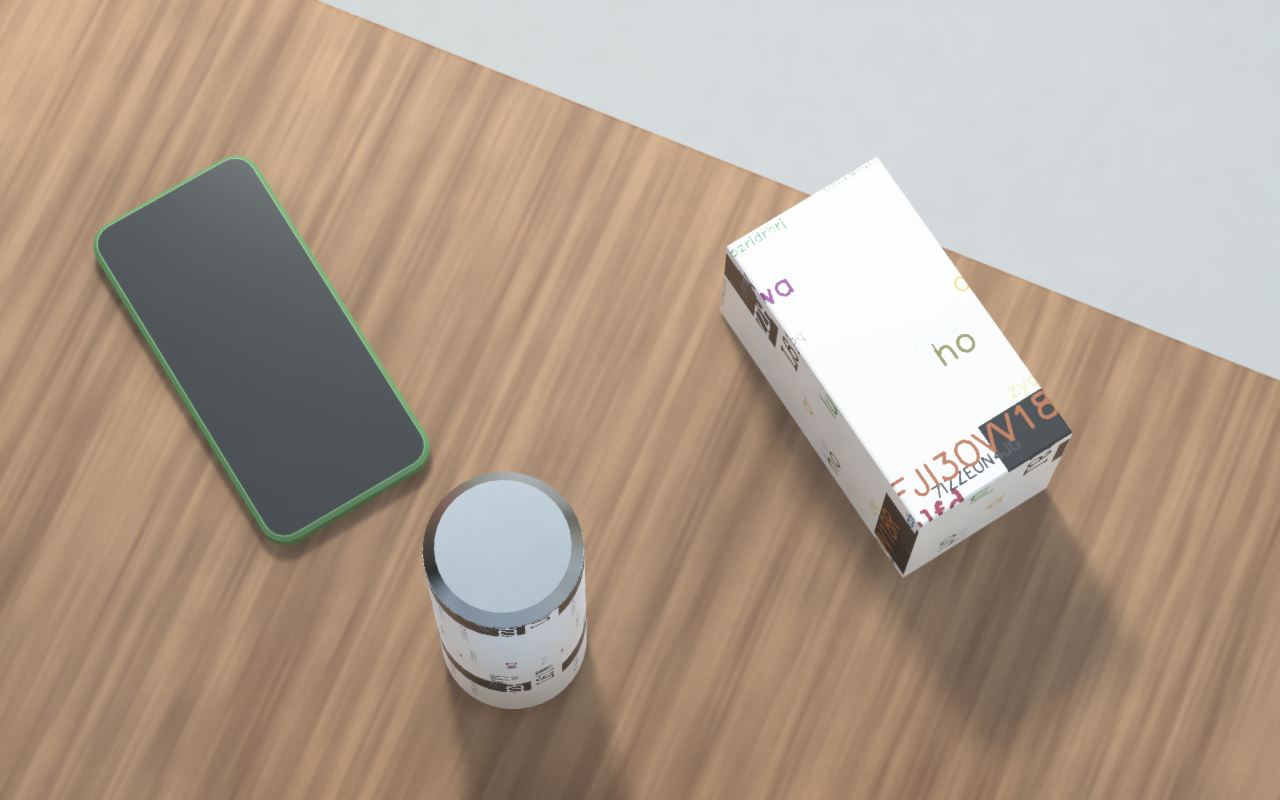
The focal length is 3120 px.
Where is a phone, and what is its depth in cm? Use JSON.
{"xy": [261, 350], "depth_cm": 117.2}
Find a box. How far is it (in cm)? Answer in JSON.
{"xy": [891, 366], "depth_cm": 110.6}
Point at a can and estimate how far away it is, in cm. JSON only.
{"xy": [508, 588], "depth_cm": 101.5}
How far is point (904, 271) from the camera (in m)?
1.117
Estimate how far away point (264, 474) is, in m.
1.157
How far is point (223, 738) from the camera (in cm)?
113.5
